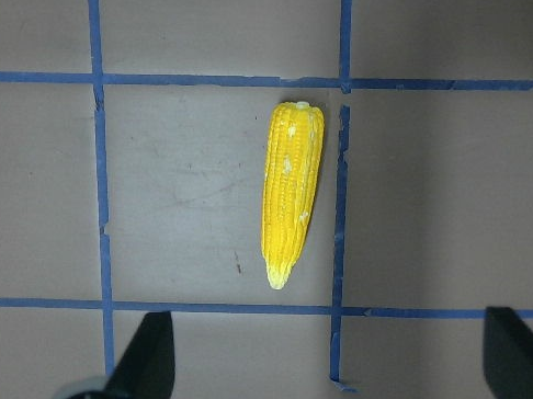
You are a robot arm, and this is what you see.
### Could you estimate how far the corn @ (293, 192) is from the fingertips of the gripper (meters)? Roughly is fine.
0.29 m.

